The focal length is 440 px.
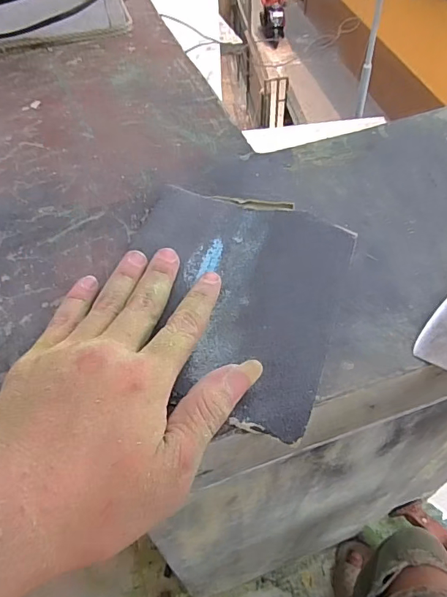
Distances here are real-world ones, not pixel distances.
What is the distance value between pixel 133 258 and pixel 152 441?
0.120 metres

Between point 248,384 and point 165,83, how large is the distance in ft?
1.077

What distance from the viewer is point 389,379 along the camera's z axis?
8.80 inches

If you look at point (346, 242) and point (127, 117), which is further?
point (127, 117)

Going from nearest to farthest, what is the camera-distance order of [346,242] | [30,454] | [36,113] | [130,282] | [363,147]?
1. [30,454]
2. [130,282]
3. [346,242]
4. [363,147]
5. [36,113]

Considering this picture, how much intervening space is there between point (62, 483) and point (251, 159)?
0.865 feet

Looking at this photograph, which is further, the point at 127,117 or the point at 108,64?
the point at 108,64

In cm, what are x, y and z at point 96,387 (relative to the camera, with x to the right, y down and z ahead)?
(-5.1, 3.6, 17.9)

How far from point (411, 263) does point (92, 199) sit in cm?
21.7

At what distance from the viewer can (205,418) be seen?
0.190 m

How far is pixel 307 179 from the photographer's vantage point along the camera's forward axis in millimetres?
322

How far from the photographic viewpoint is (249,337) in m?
0.235

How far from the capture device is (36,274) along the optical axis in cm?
26.9

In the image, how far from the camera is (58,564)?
0.149 meters

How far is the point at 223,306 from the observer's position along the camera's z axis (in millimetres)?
248

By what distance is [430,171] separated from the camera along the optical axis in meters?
0.322

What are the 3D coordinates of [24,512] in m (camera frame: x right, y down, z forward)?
(-0.065, 0.070, 0.145)

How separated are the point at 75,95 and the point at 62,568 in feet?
1.266

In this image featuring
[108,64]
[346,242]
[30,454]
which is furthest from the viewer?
[108,64]

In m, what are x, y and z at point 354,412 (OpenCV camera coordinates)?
(0.073, 0.063, 0.246)

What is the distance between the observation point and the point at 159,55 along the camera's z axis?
1.500 ft

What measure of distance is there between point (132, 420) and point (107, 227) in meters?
0.159
